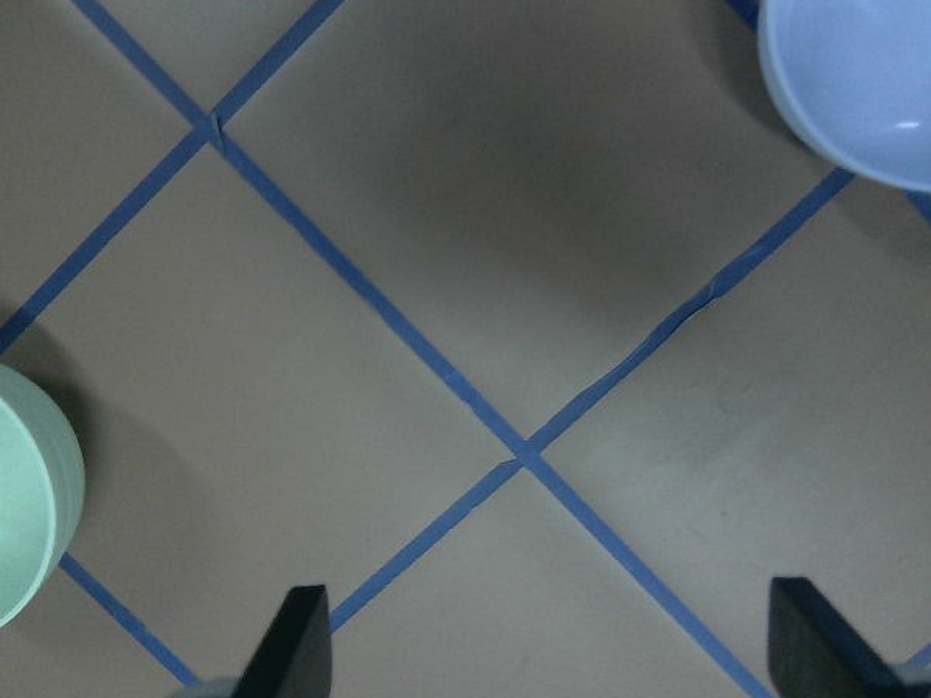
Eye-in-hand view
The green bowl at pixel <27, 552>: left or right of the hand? left
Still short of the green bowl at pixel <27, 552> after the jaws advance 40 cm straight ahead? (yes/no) No
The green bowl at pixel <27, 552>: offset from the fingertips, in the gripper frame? Left by 26.2 cm, then down by 8.3 cm, then forward by 21.5 cm
